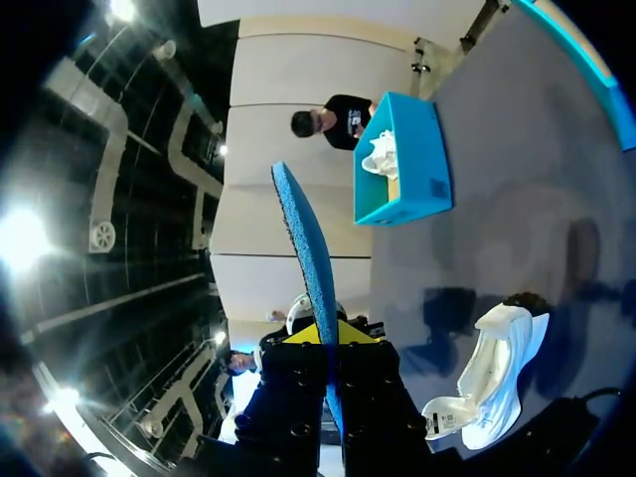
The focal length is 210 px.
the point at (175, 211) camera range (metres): 3.9
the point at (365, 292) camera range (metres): 1.9
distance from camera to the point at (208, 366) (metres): 4.7
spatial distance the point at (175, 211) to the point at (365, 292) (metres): 4.6
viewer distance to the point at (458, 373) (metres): 0.3
